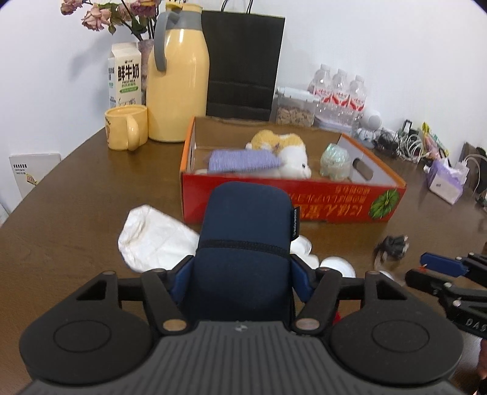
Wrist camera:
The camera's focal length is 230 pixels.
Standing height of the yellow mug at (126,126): 3 inches
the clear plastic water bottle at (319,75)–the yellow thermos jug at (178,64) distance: 17 inches
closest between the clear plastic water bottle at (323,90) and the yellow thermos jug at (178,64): the yellow thermos jug
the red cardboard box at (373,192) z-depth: 11 inches
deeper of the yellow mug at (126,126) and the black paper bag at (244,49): the black paper bag
